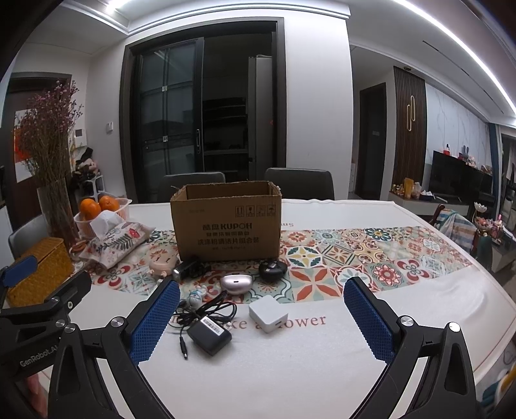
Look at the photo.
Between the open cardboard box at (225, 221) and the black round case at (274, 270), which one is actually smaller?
The black round case
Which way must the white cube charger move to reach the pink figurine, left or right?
Left
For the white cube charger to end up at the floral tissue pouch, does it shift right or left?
Left
